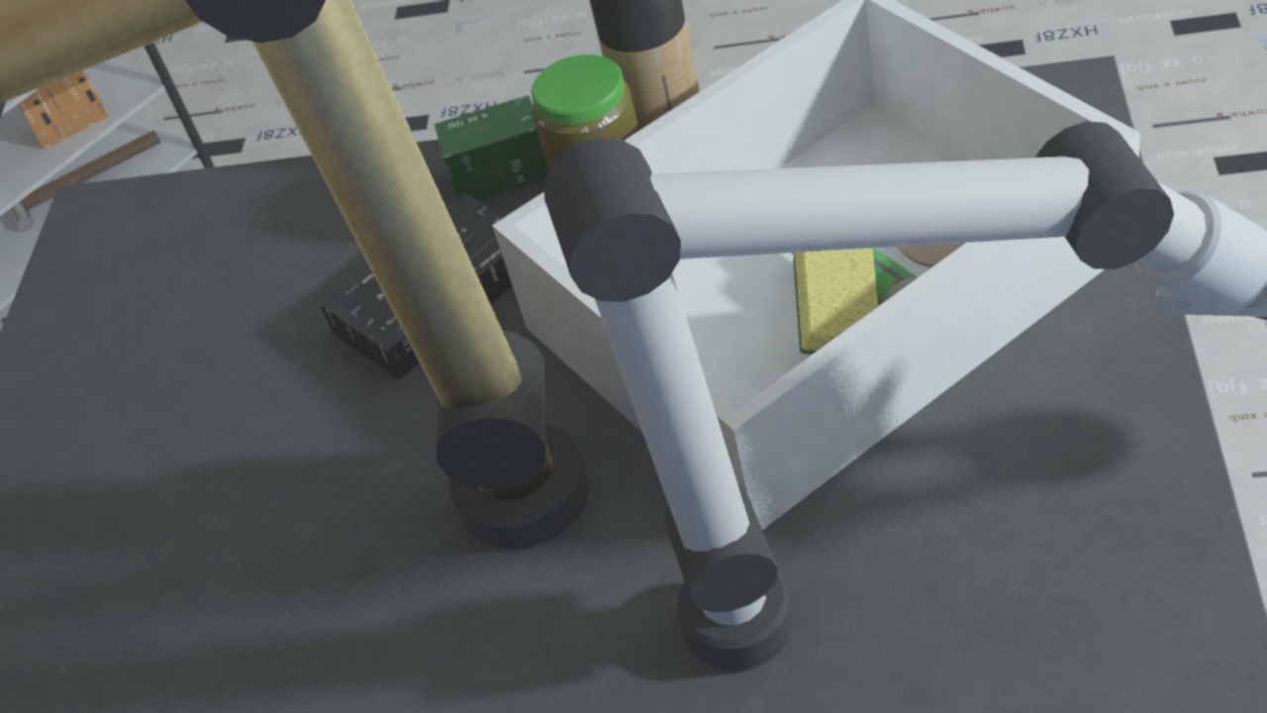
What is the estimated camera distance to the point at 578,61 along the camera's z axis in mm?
1358

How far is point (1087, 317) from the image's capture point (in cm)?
127.0

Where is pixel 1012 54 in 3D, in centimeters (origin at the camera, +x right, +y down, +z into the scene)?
(64.8, -51.6, 279.0)

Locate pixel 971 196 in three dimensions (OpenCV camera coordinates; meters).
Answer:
(0.185, -0.087, 0.890)

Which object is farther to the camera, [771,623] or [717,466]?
[771,623]

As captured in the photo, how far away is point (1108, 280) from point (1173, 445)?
17.1 cm

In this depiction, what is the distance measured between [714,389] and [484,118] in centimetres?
36.9

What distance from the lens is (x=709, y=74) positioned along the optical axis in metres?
2.90

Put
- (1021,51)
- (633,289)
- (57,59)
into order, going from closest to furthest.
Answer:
(633,289) → (57,59) → (1021,51)

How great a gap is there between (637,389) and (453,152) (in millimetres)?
591

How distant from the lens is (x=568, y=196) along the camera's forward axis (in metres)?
0.83

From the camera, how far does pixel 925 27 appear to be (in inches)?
53.37

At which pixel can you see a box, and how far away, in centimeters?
(492, 149), 146.0 centimeters

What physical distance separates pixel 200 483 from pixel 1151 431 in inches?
29.25

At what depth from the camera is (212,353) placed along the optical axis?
1.43 metres

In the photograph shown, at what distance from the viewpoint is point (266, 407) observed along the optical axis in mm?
1367

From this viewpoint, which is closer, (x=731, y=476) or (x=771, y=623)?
(x=731, y=476)

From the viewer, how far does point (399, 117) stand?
97.6cm
